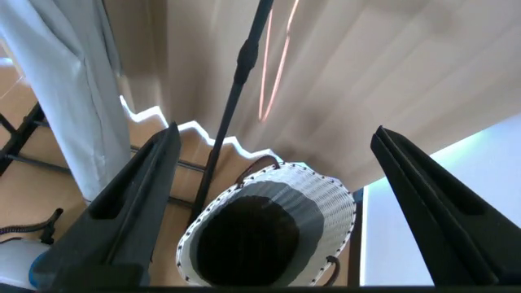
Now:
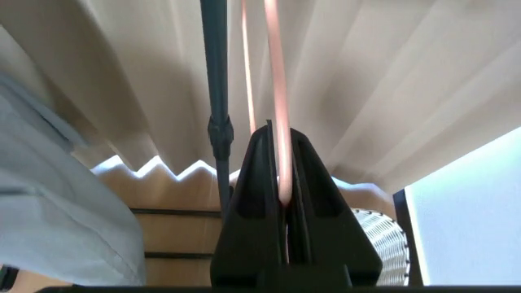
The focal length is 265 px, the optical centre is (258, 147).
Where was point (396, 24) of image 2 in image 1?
[385, 31]
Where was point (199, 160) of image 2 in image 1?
[194, 121]
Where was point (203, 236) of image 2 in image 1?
[181, 186]
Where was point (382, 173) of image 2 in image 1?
[347, 171]
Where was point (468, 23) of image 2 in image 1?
[436, 46]
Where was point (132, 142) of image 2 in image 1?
[142, 83]
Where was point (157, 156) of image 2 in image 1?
[157, 106]
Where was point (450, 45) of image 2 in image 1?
[421, 61]
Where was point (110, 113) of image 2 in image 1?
[135, 48]
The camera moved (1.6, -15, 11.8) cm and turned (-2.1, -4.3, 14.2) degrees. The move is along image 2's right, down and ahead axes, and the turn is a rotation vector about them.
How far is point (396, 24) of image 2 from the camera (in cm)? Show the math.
Match in image 1: (385, 31)
Lens distortion: small
Corrected for the turn = (385, 31) rotated by (2.1, 4.3, -14.2) degrees = (377, -17)
Disparity in y = -17 - 24 = -41 px
Pixels from centre = -17 - 147 = -164 px
Depth = (focal length * move down - pixels from centre * move ahead) / disparity = (265 * (-15) - (-164) * 11.8) / (-41) = (-3975 - (-1935.2)) / (-41) = -2039.8 / (-41) = 49.8 cm
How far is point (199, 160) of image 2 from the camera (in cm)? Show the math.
Match in image 1: (194, 121)
Lens distortion: small
Corrected for the turn = (194, 121) rotated by (2.1, 4.3, -14.2) degrees = (209, 126)
Disparity in y = 126 - 160 = -34 px
Pixels from centre = 126 - 147 = -21 px
Depth = (focal length * move down - pixels from centre * move ahead) / disparity = (265 * (-15) - (-21) * 11.8) / (-34) = (-3975 - (-247.8)) / (-34) = -3727.2 / (-34) = 109.6 cm
